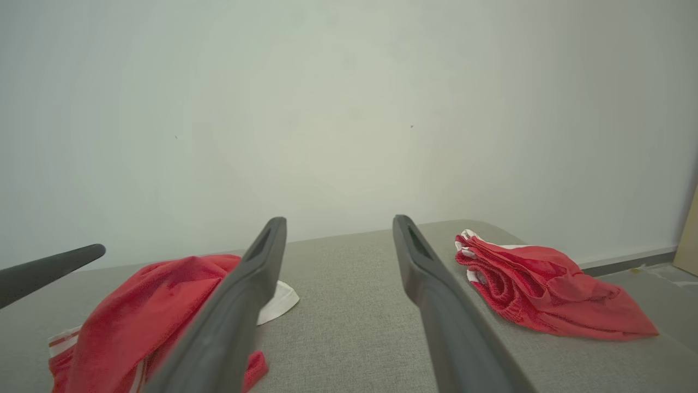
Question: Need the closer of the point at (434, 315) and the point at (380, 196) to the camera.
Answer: point at (434, 315)

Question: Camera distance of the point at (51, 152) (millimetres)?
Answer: 616

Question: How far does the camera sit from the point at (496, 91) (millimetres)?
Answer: 647

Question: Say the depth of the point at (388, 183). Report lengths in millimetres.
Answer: 696

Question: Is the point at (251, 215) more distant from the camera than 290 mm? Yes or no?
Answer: yes

